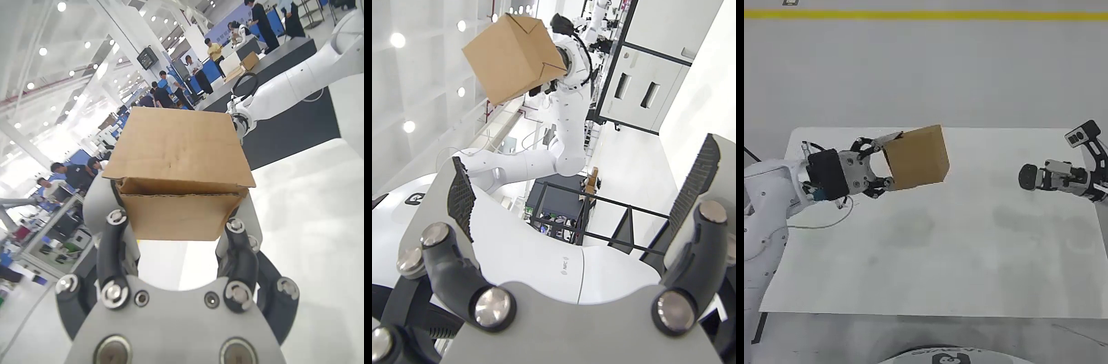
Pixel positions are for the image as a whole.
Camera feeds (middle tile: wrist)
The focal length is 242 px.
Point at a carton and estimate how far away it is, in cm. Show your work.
Position in the image: (509, 60)
Edges: (492, 23), (533, 88)
Span in pixels = sqrt((533 - 492)^2 + (88 - 23)^2) = 77 px
Real span ≈ 8.3 cm
Distance from the camera = focal length * real span / span in pixels = 242 * 8.3 / 77 = 26.1 cm
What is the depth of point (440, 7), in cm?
448.4
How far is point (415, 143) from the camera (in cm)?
497.0
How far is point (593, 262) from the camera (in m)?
0.50
